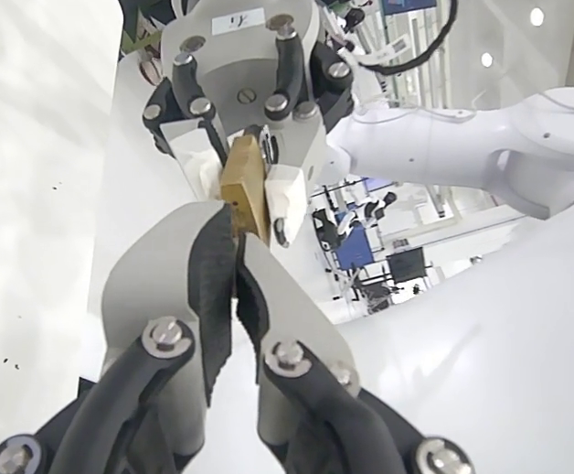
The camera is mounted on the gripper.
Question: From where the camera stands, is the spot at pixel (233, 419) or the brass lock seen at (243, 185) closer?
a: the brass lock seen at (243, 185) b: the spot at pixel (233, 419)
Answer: a

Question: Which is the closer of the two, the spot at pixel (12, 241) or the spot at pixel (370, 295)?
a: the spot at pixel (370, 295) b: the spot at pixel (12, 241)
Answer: b

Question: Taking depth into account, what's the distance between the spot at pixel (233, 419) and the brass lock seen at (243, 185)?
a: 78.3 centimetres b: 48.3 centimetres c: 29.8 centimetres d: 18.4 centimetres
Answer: c

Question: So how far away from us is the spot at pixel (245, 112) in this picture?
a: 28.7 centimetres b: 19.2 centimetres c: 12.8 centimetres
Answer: b

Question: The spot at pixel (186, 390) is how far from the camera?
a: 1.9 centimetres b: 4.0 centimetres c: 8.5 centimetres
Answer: c

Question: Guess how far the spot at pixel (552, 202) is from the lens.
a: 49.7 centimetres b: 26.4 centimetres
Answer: a

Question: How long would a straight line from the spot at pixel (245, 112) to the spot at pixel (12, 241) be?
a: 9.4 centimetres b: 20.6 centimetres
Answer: b

